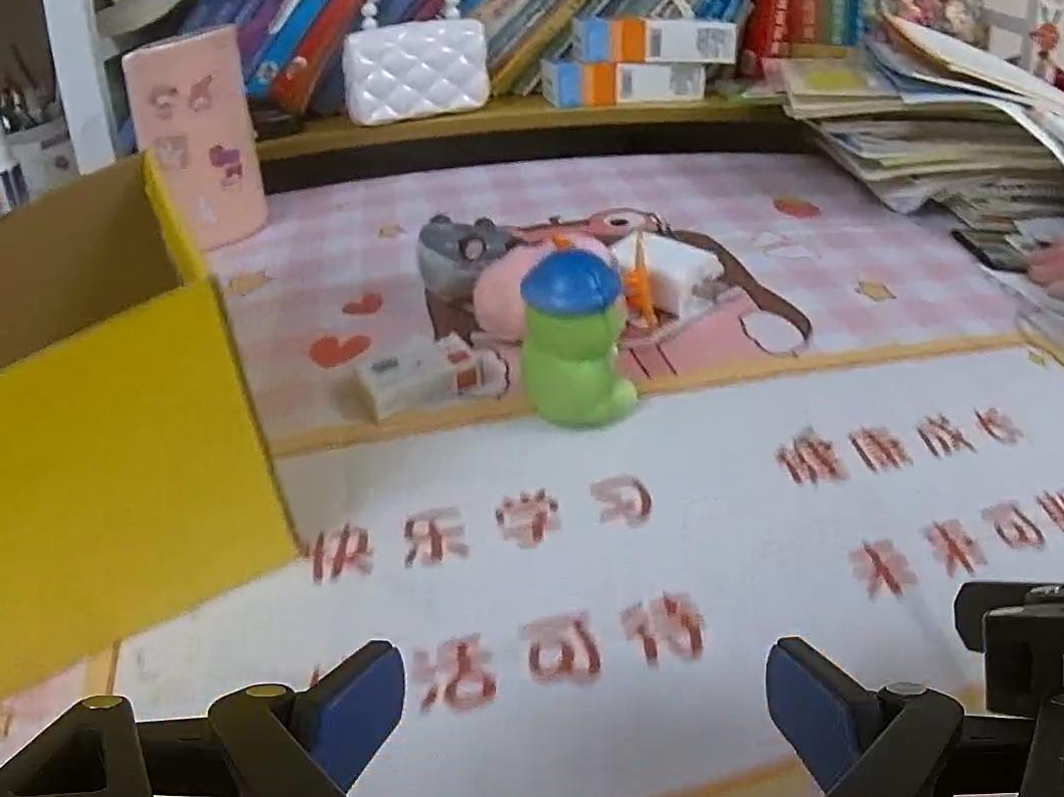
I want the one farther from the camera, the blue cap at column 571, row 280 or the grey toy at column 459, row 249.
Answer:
The grey toy is deeper.
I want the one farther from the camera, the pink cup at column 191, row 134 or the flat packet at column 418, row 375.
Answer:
The pink cup is deeper.
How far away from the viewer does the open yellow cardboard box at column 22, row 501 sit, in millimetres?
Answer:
It's 181mm away.
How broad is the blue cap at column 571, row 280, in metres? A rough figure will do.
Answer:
Probably around 0.04m.
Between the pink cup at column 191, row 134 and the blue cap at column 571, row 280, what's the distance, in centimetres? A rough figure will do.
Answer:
Just about 34cm.
